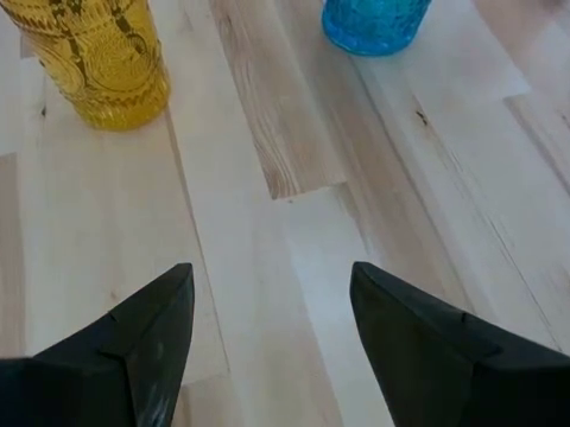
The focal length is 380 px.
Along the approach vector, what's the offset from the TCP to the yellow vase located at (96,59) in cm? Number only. 11.0
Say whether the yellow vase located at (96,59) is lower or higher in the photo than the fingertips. higher
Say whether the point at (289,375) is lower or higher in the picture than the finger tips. lower
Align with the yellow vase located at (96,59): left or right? left
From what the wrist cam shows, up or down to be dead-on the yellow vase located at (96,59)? up
